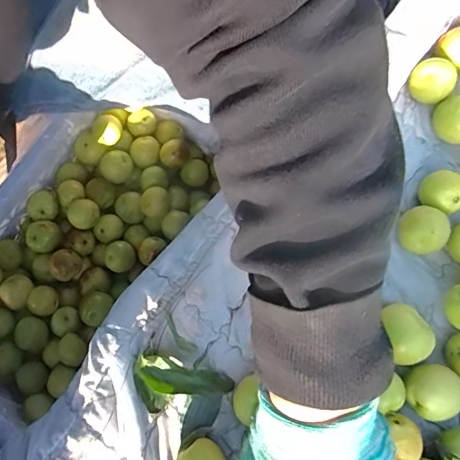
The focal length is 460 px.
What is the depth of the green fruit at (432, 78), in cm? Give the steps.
Edges: (407, 80), (458, 80)
True size: about 4.4 cm
Size in the image = 458 - 407 = 51 px
Depth = focal length * true size / size in the image = 460 * 4.4 / 51 = 39.7 cm
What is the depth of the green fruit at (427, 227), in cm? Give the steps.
Edges: (397, 230), (451, 230)
True size: about 4.3 cm
Size in the image = 451 - 397 = 54 px
Depth = focal length * true size / size in the image = 460 * 4.3 / 54 = 36.6 cm
